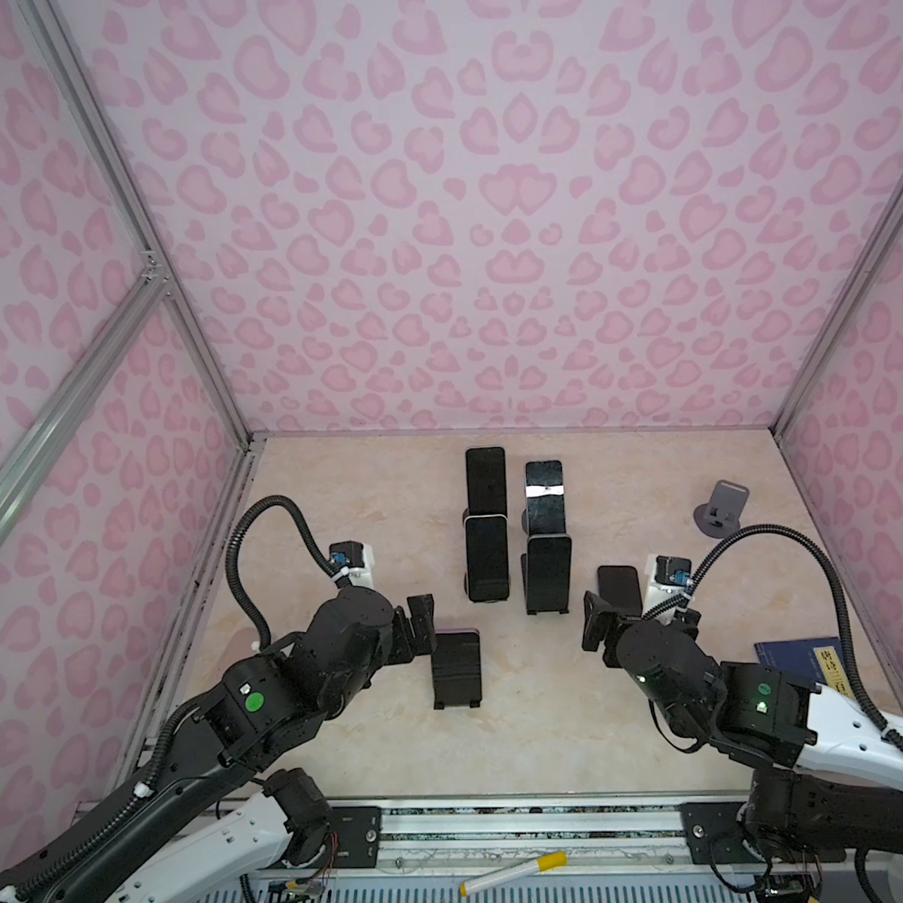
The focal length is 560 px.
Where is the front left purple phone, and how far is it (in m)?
(454, 661), 0.804 m
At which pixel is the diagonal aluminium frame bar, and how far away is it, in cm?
(147, 287), 89.2 cm
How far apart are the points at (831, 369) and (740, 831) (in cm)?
84.2
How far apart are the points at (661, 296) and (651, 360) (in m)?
0.143
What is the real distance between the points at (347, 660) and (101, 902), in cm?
24.4
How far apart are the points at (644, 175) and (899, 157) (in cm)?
38.0
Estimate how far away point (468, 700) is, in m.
0.847
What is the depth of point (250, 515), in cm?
48.9
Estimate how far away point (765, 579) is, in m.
1.012
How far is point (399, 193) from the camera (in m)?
0.888
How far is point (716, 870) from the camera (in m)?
0.710
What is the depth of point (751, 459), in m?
1.196
